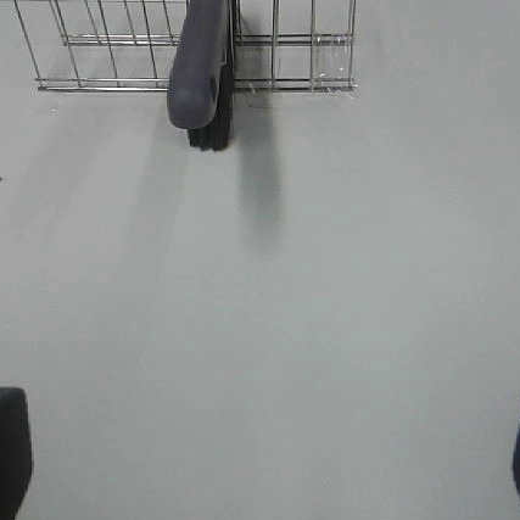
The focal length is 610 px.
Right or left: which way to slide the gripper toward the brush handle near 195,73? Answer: My answer: left.
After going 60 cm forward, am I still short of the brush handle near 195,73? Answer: No.
